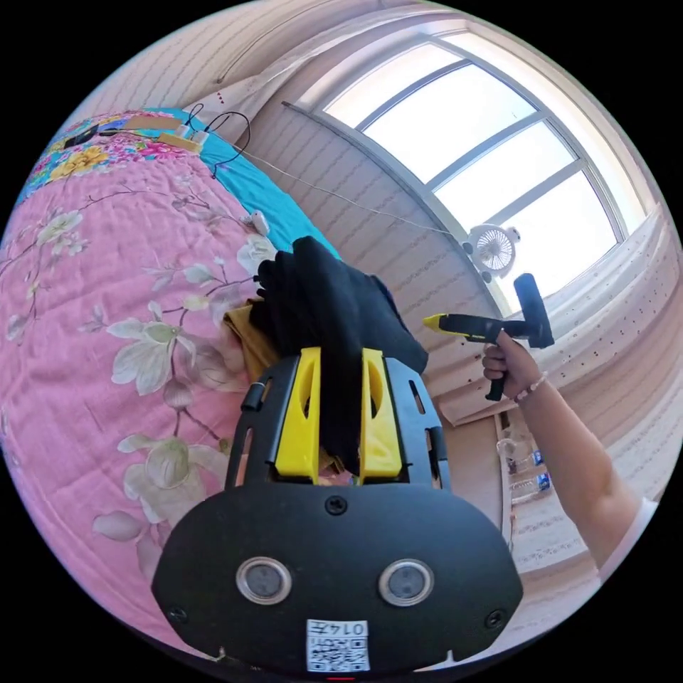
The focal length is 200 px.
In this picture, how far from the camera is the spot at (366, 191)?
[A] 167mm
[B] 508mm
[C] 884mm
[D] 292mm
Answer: C
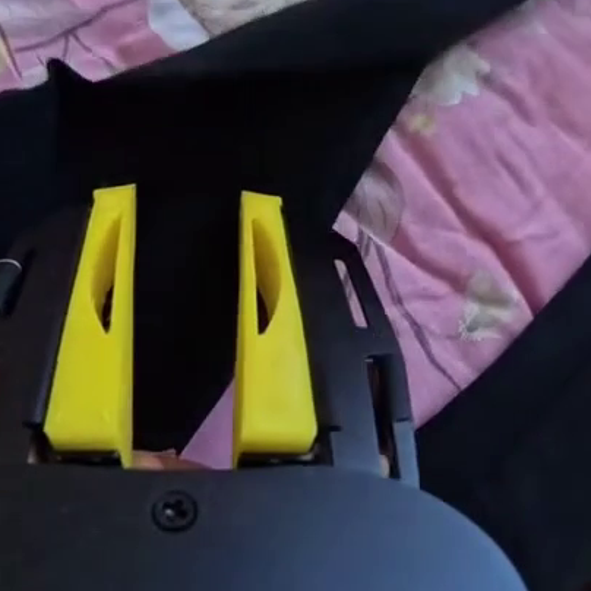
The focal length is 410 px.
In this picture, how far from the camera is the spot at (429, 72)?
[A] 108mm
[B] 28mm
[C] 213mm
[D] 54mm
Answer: C
